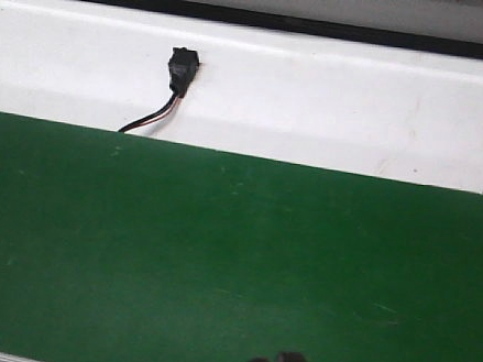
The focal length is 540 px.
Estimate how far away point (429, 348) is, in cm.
27.9
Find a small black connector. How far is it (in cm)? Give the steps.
Location: (184, 63)
Endpoints: (174, 92), (188, 50)
Apparent span = sqrt((188 - 174)**2 + (92 - 50)**2) = 44 px
Physical span ~ 3.7 cm
Depth = focal length * physical span / apparent span = 540 * 3.7 / 44 = 45.4 cm
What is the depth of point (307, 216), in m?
0.31
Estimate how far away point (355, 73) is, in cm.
44.5
